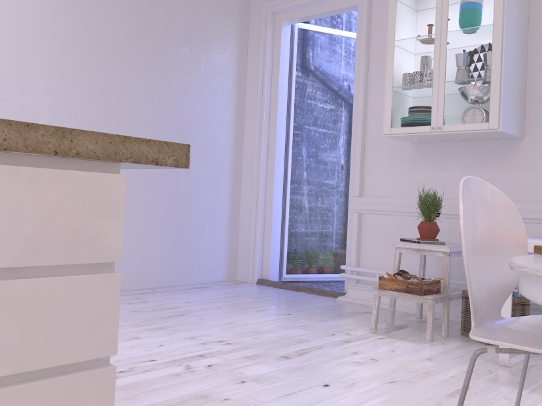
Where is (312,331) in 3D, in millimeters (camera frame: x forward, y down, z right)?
(3388, 752, 245)

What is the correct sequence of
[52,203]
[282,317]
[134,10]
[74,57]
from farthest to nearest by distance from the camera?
1. [134,10]
2. [74,57]
3. [282,317]
4. [52,203]

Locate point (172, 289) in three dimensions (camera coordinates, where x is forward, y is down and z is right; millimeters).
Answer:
(4742, 700, -797)

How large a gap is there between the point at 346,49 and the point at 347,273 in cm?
228

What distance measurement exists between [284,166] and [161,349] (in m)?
2.82

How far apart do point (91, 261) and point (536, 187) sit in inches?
131

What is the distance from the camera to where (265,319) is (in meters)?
3.69

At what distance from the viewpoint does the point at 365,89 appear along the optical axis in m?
4.50

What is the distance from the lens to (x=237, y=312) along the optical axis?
3.87 metres

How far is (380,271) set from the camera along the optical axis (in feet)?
14.1

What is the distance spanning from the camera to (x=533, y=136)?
3637 mm

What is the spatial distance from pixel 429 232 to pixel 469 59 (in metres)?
1.10

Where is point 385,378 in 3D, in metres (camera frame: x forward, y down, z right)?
(2.53, 0.77, 0.50)

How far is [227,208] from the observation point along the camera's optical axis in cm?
534

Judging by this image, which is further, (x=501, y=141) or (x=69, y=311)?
(x=501, y=141)

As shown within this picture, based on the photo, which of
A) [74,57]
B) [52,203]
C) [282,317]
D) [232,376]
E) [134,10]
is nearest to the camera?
[52,203]

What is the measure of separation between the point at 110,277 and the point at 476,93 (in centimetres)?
305

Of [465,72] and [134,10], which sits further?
[134,10]

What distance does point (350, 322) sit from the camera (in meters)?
3.70

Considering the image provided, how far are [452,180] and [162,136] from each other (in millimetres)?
2325

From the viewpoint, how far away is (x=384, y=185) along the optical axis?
14.4 ft

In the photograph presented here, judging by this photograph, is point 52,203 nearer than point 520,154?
Yes

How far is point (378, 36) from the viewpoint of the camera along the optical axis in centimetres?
446
